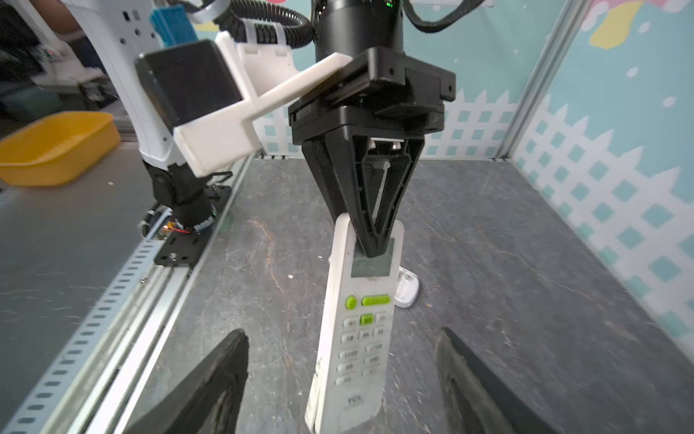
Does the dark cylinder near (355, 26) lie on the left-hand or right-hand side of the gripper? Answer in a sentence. To reach the dark cylinder near (355, 26), the hand has to go right.
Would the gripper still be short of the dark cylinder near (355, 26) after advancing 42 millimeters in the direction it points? Yes.
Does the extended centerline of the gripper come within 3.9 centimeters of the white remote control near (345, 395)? No.
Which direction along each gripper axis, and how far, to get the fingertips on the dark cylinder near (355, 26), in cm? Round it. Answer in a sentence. The TCP reaches the dark cylinder near (355, 26) after a tool-frame translation of 1 centimeter right, 11 centimeters up and 10 centimeters forward.
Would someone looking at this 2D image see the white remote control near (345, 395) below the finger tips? Yes.
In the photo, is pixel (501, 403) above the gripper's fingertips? No.
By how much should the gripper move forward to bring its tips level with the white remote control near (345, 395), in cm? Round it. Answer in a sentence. Moving straight along its axis, the tool tip reaches the level of the white remote control near (345, 395) after 3 centimeters.
